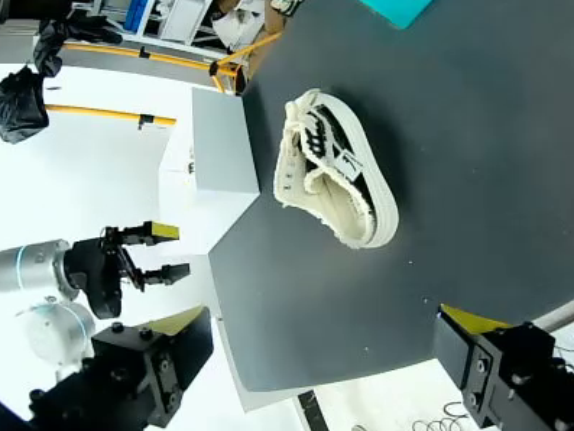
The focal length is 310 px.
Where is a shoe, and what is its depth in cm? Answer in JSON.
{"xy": [331, 171], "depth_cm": 34.1}
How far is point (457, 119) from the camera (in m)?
0.307
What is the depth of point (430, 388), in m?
1.075
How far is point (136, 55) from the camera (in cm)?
161.8
